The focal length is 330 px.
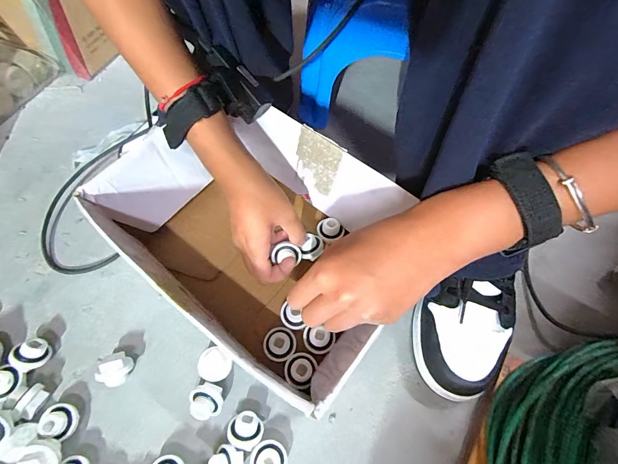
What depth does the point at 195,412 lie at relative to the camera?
306 mm

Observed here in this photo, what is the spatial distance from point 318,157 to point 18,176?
0.421 m

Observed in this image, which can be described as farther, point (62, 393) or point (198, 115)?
point (62, 393)

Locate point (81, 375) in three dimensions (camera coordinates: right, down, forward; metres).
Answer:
(-0.235, 0.148, 0.337)

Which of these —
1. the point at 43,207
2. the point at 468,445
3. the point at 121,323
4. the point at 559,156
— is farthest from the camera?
the point at 43,207

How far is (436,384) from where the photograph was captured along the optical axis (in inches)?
12.38

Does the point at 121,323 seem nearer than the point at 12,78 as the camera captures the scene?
Yes

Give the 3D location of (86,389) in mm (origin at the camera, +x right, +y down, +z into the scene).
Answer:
(-226, 160, 330)

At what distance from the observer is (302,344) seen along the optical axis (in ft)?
1.103

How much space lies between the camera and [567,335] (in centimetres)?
34.8

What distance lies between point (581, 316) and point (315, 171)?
35.9 cm

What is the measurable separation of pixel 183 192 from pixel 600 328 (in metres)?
0.503

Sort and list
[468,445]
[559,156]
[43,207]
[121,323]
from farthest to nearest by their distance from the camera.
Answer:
[43,207], [121,323], [468,445], [559,156]

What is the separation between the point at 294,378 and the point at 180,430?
0.123m

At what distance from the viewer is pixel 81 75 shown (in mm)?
517

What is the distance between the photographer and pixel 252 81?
318 mm

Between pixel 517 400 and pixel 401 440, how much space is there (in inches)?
4.60

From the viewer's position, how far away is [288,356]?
1.064ft

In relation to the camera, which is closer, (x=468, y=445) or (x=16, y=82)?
(x=468, y=445)

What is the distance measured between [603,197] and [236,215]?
280 millimetres

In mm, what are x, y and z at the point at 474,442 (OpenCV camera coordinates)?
(157, 200, 309)

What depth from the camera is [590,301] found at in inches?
15.35

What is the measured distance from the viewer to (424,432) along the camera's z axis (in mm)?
321
